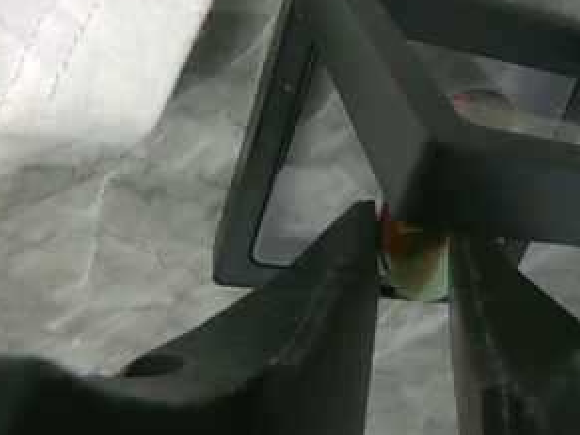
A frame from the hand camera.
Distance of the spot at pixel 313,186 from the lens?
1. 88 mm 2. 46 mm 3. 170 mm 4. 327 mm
3. 170 mm
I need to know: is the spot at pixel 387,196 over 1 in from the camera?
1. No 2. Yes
2. Yes
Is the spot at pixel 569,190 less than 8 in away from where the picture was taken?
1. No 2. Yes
2. Yes
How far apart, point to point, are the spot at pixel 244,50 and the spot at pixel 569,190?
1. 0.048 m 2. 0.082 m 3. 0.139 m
2. 0.082 m
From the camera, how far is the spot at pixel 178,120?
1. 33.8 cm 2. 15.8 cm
2. 15.8 cm
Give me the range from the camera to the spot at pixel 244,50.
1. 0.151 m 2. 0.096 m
1. 0.151 m
